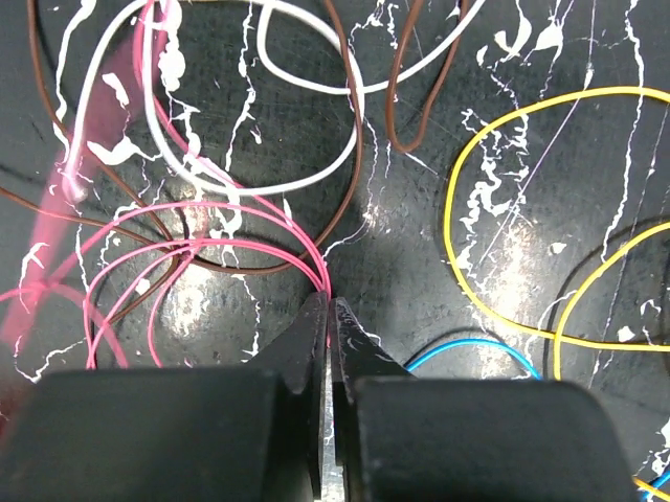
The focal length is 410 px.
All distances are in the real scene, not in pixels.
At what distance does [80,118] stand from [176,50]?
1.55 inches

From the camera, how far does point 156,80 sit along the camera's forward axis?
13.3 cm

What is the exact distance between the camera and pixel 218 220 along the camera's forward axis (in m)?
0.14

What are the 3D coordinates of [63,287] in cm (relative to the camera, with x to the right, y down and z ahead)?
(-9.8, 1.2, 14.5)

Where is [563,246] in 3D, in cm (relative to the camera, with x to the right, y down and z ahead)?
(8.6, -0.3, 15.3)

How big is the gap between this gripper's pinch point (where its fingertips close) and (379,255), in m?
0.03

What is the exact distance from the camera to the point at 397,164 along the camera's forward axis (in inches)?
5.65

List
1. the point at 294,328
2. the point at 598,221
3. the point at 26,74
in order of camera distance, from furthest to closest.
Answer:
the point at 598,221, the point at 26,74, the point at 294,328

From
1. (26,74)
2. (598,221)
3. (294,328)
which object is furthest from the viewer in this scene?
(598,221)

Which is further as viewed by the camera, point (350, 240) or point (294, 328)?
point (350, 240)

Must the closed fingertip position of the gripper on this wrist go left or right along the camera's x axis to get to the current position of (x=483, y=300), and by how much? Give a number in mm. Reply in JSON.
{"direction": "right", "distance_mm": 58}

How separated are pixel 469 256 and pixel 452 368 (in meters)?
0.04

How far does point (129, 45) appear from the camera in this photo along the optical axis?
0.13 m

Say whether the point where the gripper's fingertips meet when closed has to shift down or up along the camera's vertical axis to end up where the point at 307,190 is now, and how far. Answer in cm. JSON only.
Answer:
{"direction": "up", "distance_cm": 4.2}

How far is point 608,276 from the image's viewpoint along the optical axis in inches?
6.18

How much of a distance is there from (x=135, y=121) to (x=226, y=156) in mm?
32

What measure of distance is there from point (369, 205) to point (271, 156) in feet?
0.12

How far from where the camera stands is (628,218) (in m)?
0.15

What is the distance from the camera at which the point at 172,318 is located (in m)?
0.15

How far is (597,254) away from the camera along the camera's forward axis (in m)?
0.15

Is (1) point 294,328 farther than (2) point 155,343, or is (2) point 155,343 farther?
(2) point 155,343

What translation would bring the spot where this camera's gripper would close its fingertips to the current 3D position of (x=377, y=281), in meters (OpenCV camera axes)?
(0.017, -0.009, 0.002)

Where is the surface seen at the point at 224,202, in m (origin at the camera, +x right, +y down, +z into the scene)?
(-0.039, -0.018, 0.142)

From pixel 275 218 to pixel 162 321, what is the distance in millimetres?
57

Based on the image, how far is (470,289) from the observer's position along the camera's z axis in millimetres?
154

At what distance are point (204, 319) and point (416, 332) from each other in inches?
3.14

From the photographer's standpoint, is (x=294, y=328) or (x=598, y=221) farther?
(x=598, y=221)
